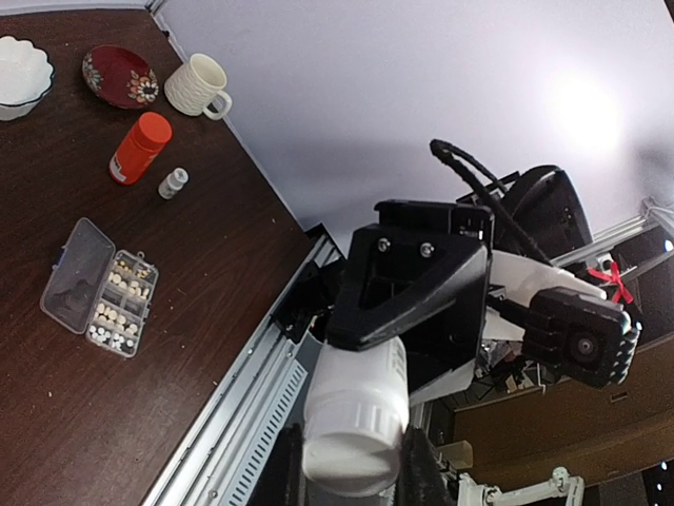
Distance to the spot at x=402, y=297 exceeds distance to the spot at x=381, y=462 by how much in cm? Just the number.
4.8
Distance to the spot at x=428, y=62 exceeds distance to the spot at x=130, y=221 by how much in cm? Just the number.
16.4
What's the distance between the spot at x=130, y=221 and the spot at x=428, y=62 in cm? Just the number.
58.7
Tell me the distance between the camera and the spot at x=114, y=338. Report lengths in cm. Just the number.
35.3
